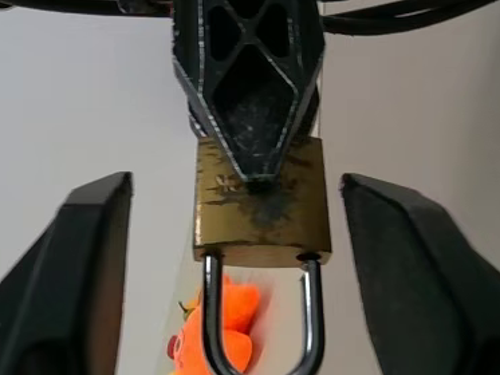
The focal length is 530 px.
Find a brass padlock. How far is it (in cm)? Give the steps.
Pixel: (272, 227)
Endpoints: (195, 203), (325, 201)
Size in pixels = sqrt((325 - 195)^2 + (203 - 201)^2) = 130 px
Physical size ≈ 2.5 cm
Depth = focal length * physical size / size in pixels = 530 * 2.5 / 130 = 10.2 cm
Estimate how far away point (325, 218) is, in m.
0.100
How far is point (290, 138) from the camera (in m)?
0.097
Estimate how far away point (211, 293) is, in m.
0.101
